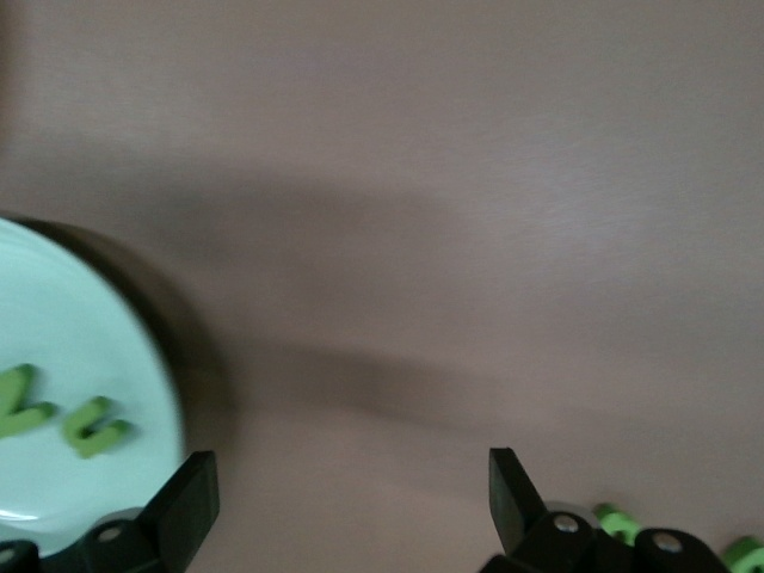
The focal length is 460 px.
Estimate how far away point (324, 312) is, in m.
0.215
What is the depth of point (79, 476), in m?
0.228
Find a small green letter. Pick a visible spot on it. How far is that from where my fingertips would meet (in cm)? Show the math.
Where the fingertips would meet: at (354, 456), depth: about 16.4 cm
Small green letter: at (91, 442), depth: about 21.6 cm
Forward = object depth - fingertip depth = 21.6 - 16.4 = 5.2 cm
Right of the fingertips: about -12.8 cm
Down from the fingertips: about 1.3 cm
Distance = sqrt(forward^2 + right^2 + down^2) = sqrt(5.2^2 + (-12.8)^2 + 1.3^2) = 13.9 cm
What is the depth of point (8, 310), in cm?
21.5
